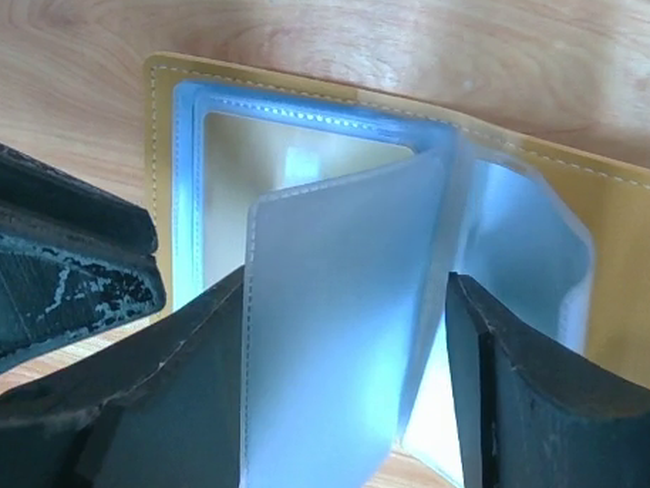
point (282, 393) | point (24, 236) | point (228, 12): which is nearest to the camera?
point (24, 236)

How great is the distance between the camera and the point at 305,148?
5.83 inches

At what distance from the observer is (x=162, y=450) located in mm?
83

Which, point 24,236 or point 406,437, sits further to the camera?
point 406,437

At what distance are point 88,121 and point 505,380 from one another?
0.492 feet

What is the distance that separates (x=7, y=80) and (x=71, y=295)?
9.8cm

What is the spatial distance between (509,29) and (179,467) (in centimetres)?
11.0

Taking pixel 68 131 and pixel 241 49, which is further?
pixel 68 131

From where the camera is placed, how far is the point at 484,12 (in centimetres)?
13.3

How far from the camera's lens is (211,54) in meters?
0.162

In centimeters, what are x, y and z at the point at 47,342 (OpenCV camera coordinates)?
(-5.5, 2.0, 12.9)

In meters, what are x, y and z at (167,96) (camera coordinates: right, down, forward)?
(-0.043, -0.041, 0.171)

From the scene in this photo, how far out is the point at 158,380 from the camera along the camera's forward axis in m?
0.086

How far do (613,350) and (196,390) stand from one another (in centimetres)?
9.0

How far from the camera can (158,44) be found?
166mm

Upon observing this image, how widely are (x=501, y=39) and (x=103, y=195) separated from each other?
9.6 centimetres

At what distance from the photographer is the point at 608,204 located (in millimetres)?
123

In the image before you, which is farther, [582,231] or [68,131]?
[68,131]

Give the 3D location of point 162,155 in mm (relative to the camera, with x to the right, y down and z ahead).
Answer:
(-46, -26, 180)

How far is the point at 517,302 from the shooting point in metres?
0.133

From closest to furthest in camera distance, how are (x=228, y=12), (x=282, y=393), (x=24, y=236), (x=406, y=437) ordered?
(x=24, y=236) < (x=282, y=393) < (x=228, y=12) < (x=406, y=437)

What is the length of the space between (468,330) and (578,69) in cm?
6.8

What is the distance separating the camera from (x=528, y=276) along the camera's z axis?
129mm
